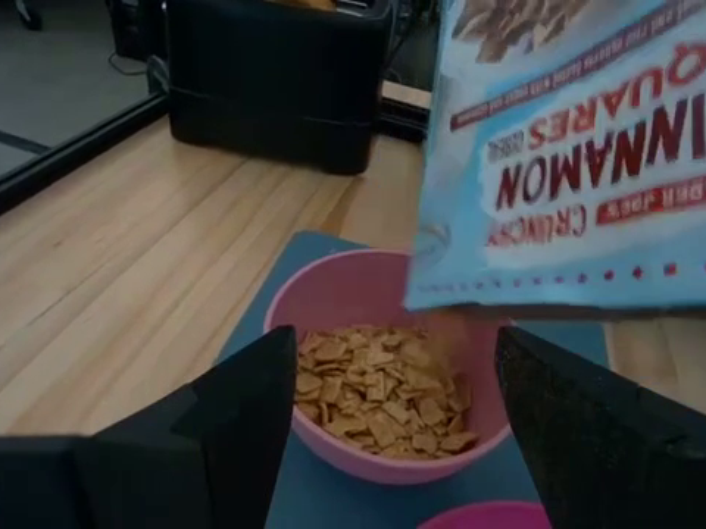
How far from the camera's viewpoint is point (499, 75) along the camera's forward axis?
0.24 meters

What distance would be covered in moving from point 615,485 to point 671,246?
115mm

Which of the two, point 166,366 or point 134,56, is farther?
point 134,56

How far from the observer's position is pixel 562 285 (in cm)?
18.3

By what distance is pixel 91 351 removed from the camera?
31.9 centimetres

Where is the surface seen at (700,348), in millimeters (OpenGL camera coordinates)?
(301, -73, -403)

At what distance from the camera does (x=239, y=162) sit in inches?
20.64

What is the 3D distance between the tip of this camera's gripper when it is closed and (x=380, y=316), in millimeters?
212

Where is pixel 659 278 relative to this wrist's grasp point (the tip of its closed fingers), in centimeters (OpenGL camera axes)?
(8.8, 1.6, -4.3)

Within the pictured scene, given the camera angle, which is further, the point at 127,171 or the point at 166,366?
the point at 127,171

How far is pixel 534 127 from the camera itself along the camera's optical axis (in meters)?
0.21

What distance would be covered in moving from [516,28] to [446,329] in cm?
18.2

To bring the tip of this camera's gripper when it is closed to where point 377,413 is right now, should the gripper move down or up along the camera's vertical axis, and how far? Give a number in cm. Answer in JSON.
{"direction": "down", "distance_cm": 6.4}

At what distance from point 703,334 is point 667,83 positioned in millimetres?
349

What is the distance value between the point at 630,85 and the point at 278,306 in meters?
0.20

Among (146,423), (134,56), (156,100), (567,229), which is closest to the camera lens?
(146,423)

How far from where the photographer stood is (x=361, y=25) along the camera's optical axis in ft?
1.45

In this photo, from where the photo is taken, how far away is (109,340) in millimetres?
328

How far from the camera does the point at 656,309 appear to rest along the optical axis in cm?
15.1

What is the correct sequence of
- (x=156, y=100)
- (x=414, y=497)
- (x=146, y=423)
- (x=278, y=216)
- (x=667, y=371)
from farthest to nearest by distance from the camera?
(x=156, y=100), (x=278, y=216), (x=667, y=371), (x=414, y=497), (x=146, y=423)

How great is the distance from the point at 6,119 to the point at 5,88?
1.086 feet

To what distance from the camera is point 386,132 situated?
62.7 centimetres

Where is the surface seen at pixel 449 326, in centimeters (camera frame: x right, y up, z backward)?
(6.4, -4.2, -31.6)

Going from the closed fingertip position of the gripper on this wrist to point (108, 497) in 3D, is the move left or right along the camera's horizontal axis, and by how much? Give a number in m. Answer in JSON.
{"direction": "left", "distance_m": 0.032}

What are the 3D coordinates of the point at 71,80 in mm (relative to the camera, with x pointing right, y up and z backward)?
(-1455, 953, -2471)

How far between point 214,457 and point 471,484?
26.4 centimetres

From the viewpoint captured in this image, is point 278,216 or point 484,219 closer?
point 484,219
